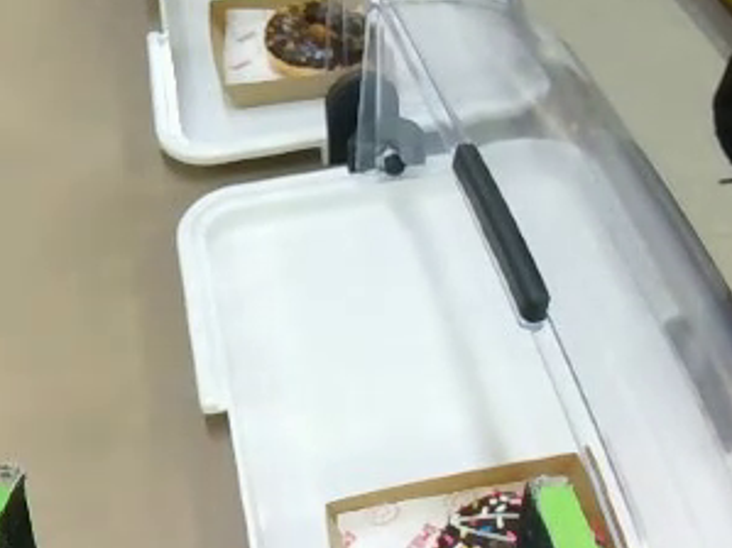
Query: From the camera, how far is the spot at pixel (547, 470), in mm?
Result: ~464 mm.
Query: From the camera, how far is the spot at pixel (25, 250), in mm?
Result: ~616 mm.
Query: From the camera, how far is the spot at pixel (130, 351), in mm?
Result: ~557 mm.
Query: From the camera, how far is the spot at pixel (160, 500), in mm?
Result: ~488 mm.
